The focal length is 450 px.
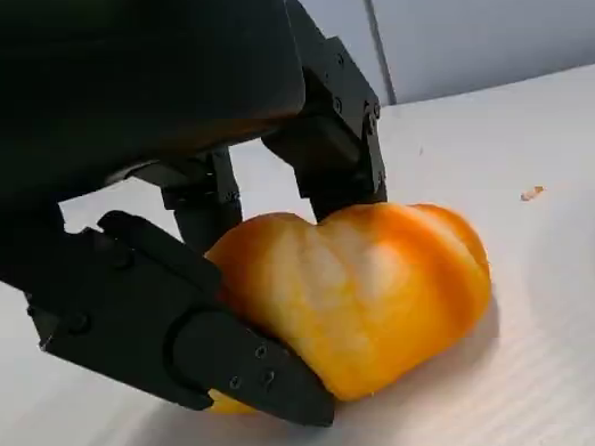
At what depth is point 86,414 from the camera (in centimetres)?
18.0

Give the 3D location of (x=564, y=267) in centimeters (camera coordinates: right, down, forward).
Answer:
(9.9, 1.7, 16.2)

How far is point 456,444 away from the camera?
0.115 m

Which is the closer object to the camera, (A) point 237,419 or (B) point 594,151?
(A) point 237,419

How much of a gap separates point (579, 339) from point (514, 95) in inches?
11.36

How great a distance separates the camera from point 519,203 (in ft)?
0.698

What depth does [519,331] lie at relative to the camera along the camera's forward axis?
0.466ft

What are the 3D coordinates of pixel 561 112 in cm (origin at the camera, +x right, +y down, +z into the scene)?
(18.0, -7.6, 29.9)

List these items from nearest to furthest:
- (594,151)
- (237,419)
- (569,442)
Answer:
(569,442) < (237,419) < (594,151)

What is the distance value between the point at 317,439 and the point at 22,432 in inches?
5.09

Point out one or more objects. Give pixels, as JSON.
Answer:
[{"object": "bread", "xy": [356, 292]}]

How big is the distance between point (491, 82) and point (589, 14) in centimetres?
8.9

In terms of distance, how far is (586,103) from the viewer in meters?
0.301

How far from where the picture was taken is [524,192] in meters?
0.221

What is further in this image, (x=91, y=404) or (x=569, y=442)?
(x=91, y=404)

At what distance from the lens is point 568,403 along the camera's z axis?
4.48 inches

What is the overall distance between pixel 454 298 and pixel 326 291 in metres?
0.038

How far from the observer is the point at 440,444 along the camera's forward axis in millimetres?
116
